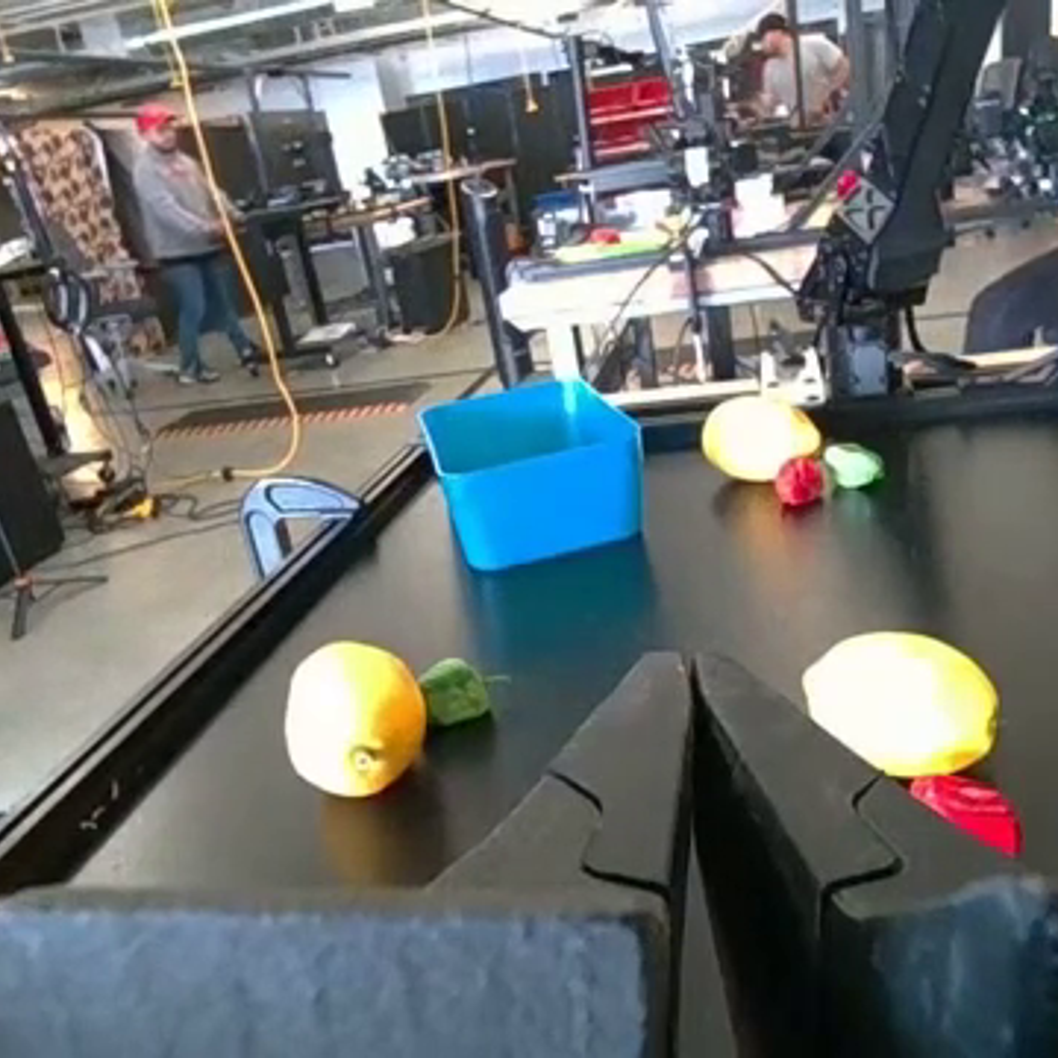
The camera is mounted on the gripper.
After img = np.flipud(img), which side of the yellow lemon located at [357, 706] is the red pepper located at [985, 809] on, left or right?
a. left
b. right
b. right
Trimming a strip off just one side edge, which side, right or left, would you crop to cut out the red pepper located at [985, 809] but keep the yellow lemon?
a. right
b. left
a. right
